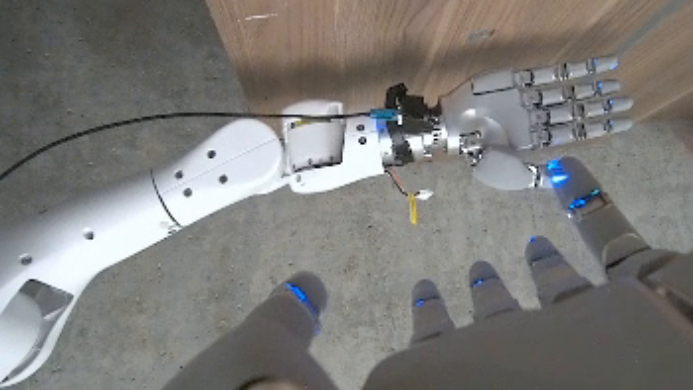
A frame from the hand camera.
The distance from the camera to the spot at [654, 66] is 575 mm.
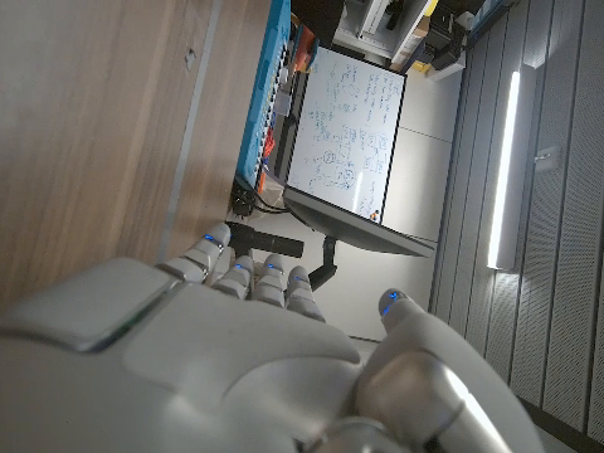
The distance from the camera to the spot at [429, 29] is 2079 mm.
